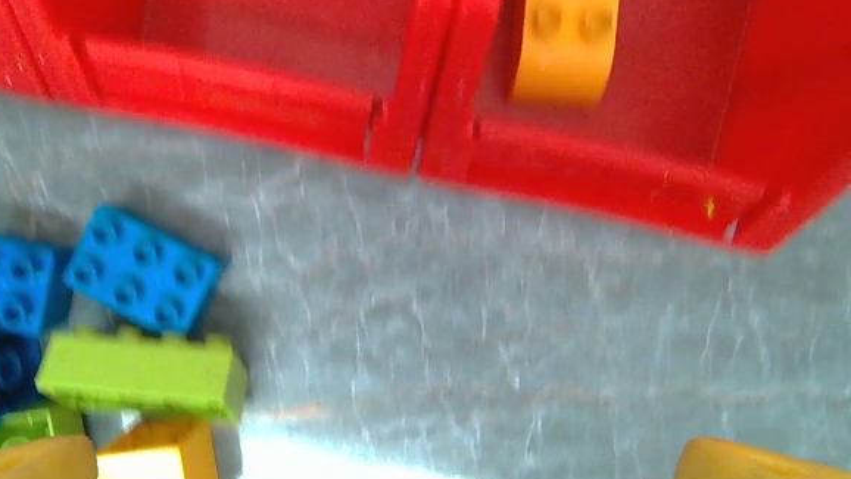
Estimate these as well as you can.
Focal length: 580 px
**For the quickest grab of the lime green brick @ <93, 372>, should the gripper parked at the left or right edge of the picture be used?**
left

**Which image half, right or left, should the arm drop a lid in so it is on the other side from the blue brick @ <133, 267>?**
right

